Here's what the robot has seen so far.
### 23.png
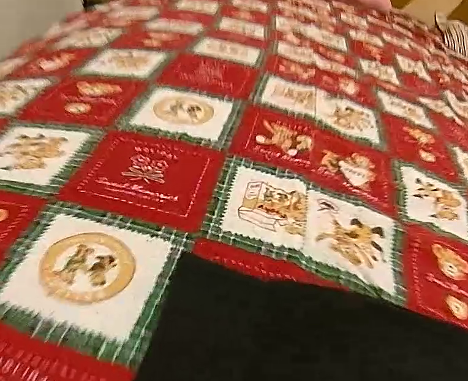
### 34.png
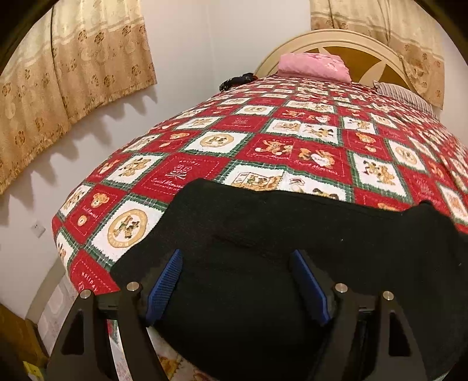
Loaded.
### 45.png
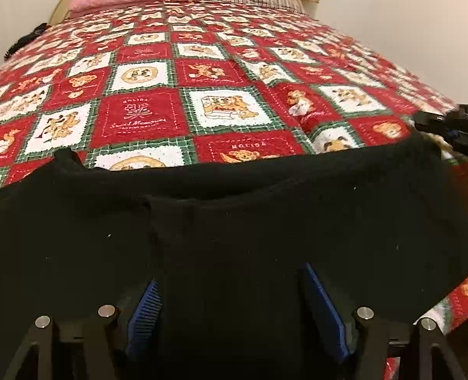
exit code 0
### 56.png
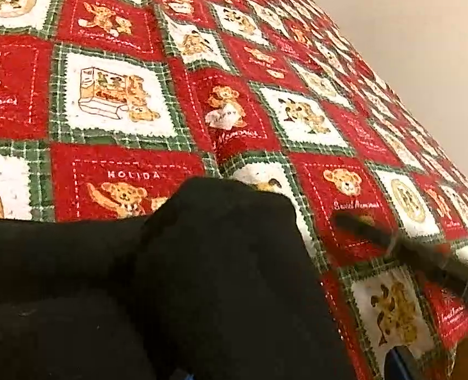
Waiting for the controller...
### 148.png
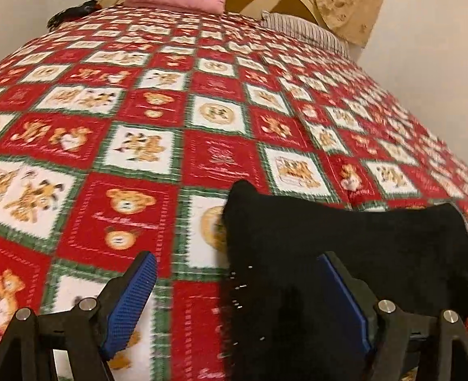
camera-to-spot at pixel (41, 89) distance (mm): 293
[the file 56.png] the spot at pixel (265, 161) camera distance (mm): 236
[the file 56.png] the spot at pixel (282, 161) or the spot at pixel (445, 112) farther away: spot at pixel (445, 112)
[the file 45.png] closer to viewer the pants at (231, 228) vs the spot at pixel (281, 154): pants at (231, 228)
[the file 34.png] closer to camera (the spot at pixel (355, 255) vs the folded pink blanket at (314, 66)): spot at pixel (355, 255)
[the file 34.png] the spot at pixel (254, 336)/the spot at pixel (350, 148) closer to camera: spot at pixel (254, 336)
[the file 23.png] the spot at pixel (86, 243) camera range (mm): 210
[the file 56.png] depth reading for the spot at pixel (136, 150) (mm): 185
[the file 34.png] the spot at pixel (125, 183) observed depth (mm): 221
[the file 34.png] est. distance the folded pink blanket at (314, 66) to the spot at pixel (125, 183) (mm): 1395
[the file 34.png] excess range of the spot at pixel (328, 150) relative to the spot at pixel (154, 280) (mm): 158
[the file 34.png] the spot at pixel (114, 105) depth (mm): 851
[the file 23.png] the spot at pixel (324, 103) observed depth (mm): 420
